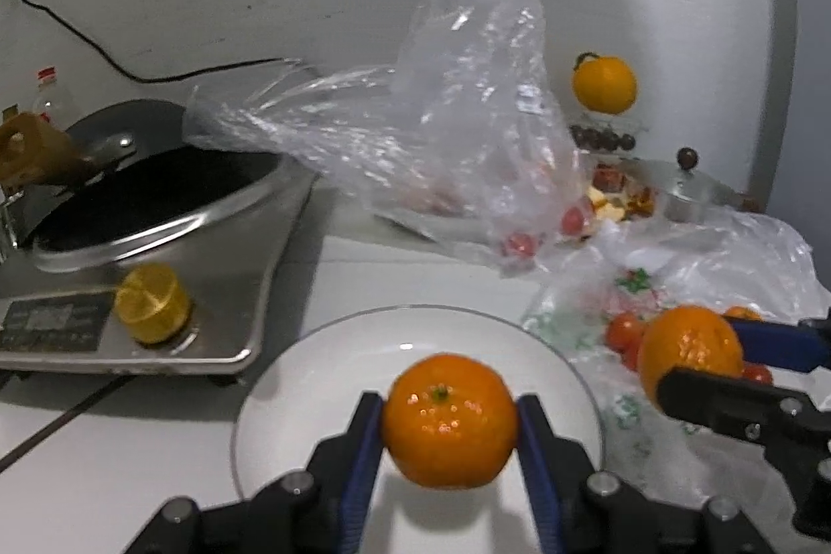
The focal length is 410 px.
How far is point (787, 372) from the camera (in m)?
0.244
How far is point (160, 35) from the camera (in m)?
0.402
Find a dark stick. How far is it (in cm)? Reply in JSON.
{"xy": [112, 386], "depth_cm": 21.9}
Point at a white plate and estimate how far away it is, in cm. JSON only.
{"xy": [428, 543], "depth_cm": 15.7}
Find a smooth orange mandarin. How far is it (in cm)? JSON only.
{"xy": [450, 410], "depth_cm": 10.3}
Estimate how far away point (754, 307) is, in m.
0.293
